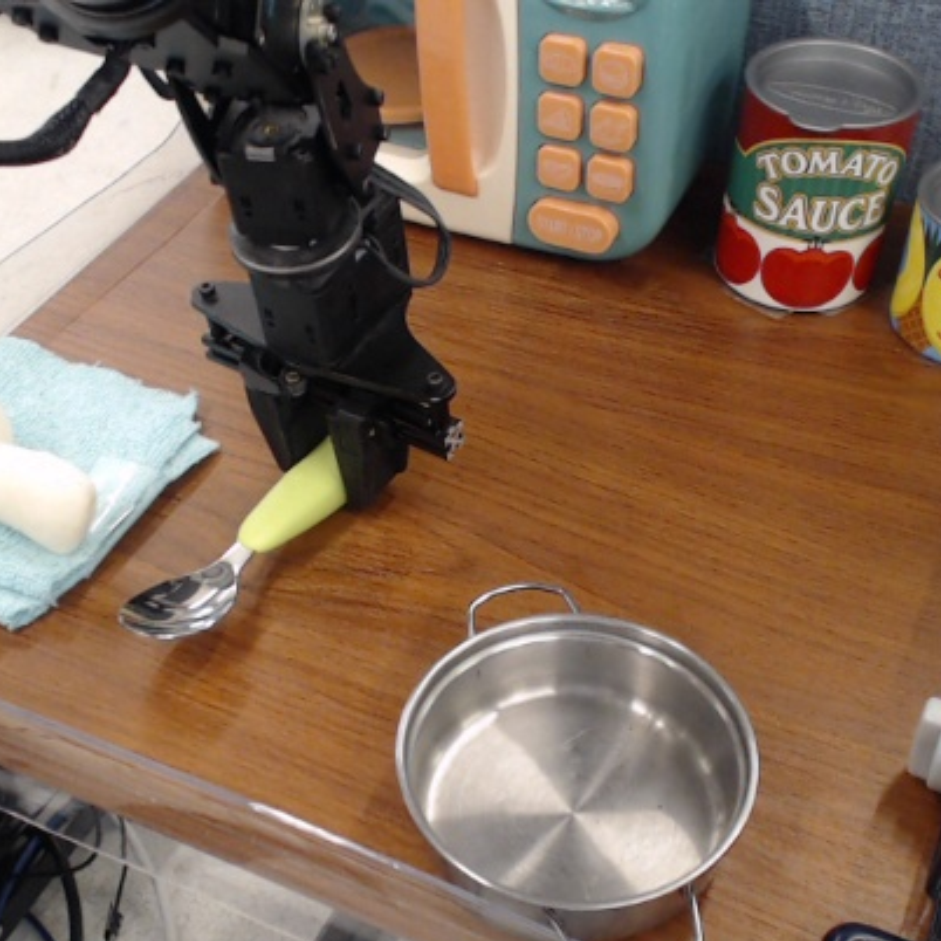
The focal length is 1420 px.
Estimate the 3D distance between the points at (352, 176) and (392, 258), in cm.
5.2
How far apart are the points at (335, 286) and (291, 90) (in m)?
0.077
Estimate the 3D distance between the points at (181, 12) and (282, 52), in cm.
5.0
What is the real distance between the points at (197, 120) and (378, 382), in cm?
9.4
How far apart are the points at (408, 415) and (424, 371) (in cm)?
1.9
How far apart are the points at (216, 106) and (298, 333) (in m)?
0.072
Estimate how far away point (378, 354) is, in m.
0.448
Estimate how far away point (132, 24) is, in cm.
29.3
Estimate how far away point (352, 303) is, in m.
0.439
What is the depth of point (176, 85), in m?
0.377
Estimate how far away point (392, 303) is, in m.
0.459
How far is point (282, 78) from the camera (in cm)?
35.2
